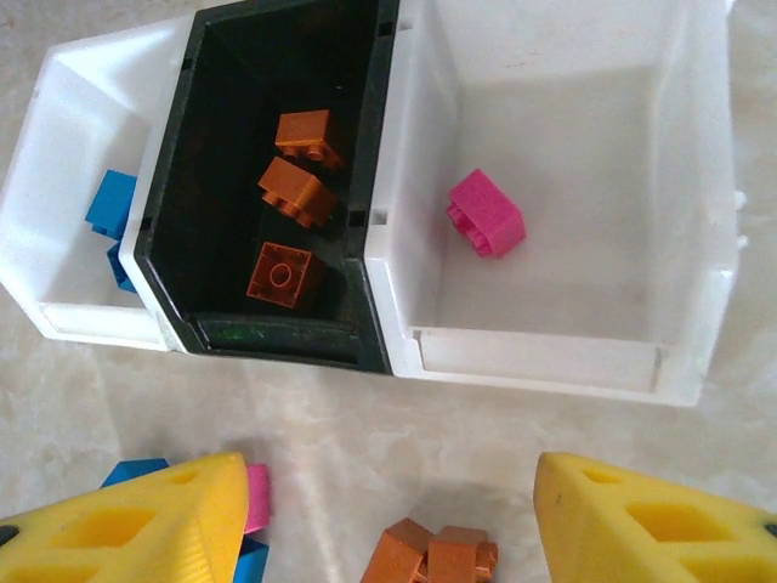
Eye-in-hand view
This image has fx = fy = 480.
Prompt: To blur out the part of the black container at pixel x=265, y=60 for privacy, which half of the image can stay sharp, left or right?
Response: Right

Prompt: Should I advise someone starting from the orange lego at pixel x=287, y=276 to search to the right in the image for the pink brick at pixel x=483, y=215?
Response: Yes

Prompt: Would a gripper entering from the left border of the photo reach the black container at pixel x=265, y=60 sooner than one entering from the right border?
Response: Yes

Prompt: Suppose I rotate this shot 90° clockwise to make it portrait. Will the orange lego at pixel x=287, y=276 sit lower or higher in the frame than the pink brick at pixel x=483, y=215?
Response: Higher

